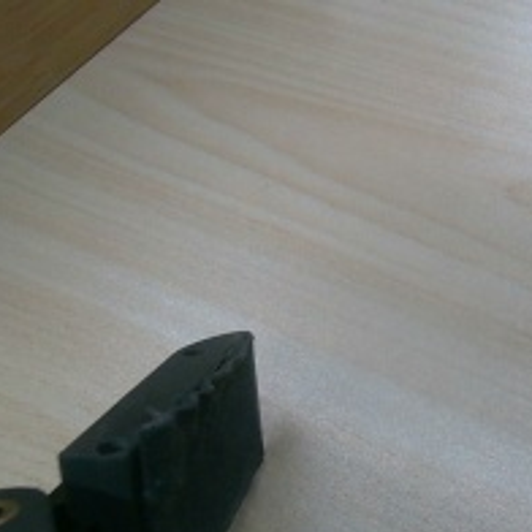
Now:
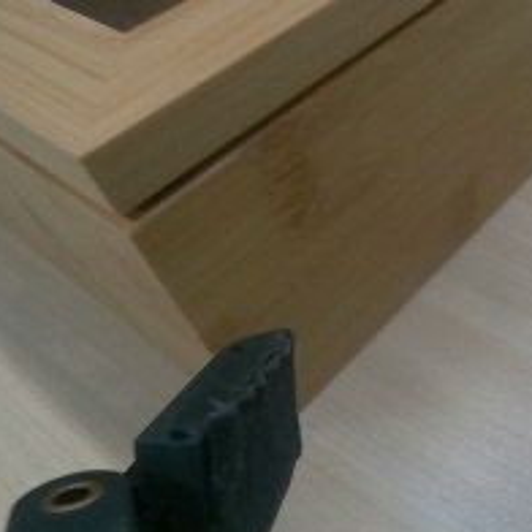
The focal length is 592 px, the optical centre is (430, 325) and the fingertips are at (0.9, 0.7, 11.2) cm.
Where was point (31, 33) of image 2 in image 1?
out of view
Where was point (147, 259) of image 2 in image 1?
out of view
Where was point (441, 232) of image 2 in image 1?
out of view
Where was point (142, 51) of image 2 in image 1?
out of view
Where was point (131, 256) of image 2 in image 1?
out of view
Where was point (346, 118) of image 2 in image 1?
out of view
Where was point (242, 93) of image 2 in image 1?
out of view
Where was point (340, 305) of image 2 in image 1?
out of view
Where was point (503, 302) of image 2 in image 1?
[17, 220]
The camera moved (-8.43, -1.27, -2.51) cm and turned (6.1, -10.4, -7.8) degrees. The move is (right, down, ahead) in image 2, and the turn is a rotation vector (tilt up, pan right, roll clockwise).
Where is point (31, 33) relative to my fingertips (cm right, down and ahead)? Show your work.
Match in image 1: out of view, so can't triangulate
Estimated depth ~ 10.1 cm
Right of the camera = (x - centre x) * depth / focal length = (31 - 430) * 10.1 / 592 = -6.8 cm
Down from the camera = (y - centre y) * depth / focal length = (33 - 325) * 10.1 / 592 = -5.0 cm
From the fingertips = (right, down, depth) - fingertips = (-6.8, -5.0, 10.1) - (0.9, 0.7, 11.2) = (-7.7, -5.7, -1.1) cm
Would closing now pinch that exact spot? no
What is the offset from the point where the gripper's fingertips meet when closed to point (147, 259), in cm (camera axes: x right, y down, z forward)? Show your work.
Match in image 1: out of view, so can't triangulate
Estimated depth ~ 9.6 cm
Right of the camera = (x - centre x) * depth / focal length = (147 - 430) * 9.6 / 592 = -4.6 cm
Down from the camera = (y - centre y) * depth / focal length = (259 - 325) * 9.6 / 592 = -1.1 cm
From the fingertips = (right, down, depth) - fingertips = (-4.6, -1.1, 9.6) - (0.9, 0.7, 11.2) = (-5.5, -1.8, -1.6) cm
Would closing now pinch that exact spot? no
